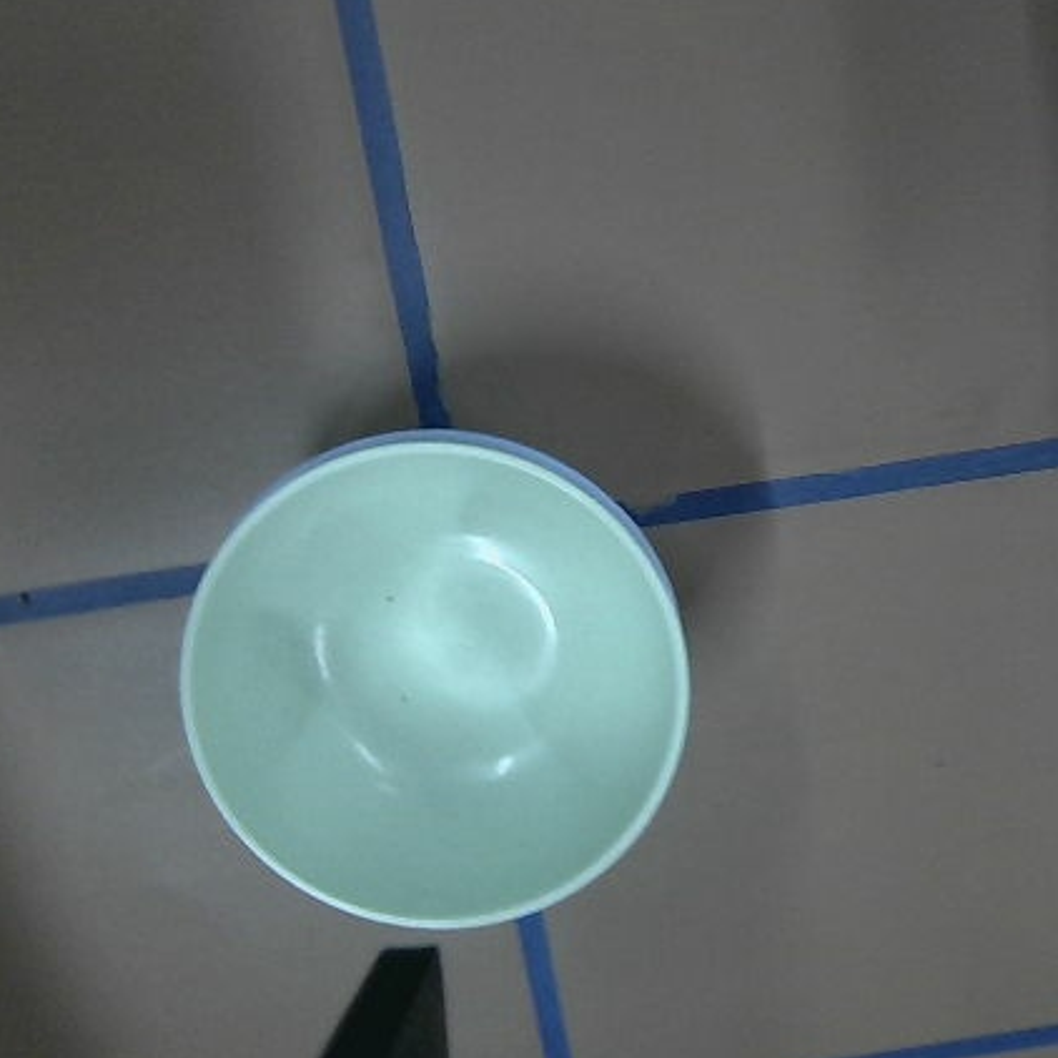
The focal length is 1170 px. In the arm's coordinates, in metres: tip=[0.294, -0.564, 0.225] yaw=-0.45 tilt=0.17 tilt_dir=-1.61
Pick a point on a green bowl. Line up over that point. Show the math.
Green bowl: pixel (434, 658)
Going straight down, the gripper lands at: (692, 540)
Error right in the image ~ -0.085 m
Error up in the image ~ -0.032 m
Image right, in the arm's axes = (cos(yaw), sin(yaw)) = (cos(-0.45), sin(-0.45)) = (0.900, -0.435)
Image up, in the arm's axes = (-sin(yaw), cos(yaw)) = (0.435, 0.900)
Move = error right * image right + error up * image up = -0.085 * (0.900, -0.435) + (-0.032) * (0.435, 0.900) = (-0.090, 0.008) m
New position = tip + move = (0.294, -0.564) + (-0.090, 0.008) = (0.204, -0.556) m
Distance to move = sqrt((-0.090)**2 + 0.008**2) = 0.090 m
Lined up before the move (within 0.02 m)? 0.090 >= 0.02, so no
